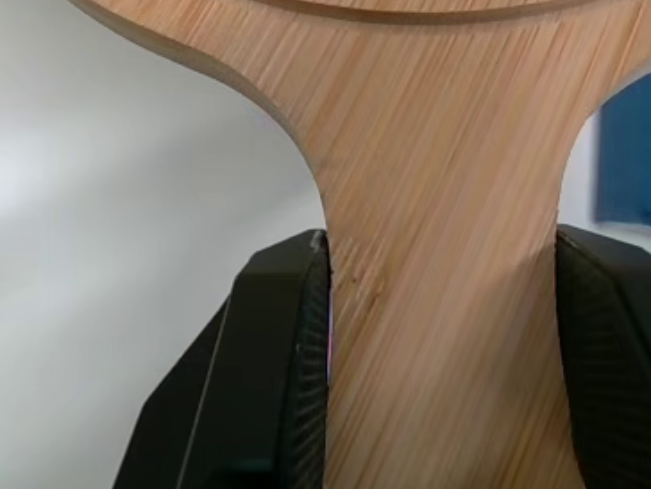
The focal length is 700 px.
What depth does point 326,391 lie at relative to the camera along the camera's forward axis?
0.295 feet

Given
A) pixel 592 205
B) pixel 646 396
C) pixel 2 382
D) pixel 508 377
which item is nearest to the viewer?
pixel 646 396

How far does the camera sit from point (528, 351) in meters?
0.090

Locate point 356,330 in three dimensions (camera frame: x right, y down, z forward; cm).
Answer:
(0.4, 1.1, 9.2)

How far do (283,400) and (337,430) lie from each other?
2.7 cm

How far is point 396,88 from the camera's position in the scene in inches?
3.96

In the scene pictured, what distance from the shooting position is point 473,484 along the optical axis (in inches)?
3.42

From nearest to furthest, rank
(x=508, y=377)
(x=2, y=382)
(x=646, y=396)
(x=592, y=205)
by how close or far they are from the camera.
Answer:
(x=646, y=396), (x=508, y=377), (x=2, y=382), (x=592, y=205)

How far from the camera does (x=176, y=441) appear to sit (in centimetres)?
6.5

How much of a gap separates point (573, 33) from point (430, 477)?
66mm

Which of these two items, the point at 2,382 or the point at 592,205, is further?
the point at 592,205

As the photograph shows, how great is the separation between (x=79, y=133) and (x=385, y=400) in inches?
7.11

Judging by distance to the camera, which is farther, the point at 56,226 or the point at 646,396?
the point at 56,226

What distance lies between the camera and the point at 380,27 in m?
0.103

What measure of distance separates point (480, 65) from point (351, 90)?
19 millimetres

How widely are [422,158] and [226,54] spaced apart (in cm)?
3.4

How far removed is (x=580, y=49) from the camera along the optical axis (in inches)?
3.92

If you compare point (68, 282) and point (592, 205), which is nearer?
point (68, 282)

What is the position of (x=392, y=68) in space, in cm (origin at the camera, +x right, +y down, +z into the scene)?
(1.0, -2.6, 10.1)

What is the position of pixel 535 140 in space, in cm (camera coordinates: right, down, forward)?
(3.0, -1.5, 9.7)

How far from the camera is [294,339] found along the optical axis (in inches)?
2.75

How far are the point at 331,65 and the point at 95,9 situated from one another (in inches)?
1.60

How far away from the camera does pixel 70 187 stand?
0.772ft
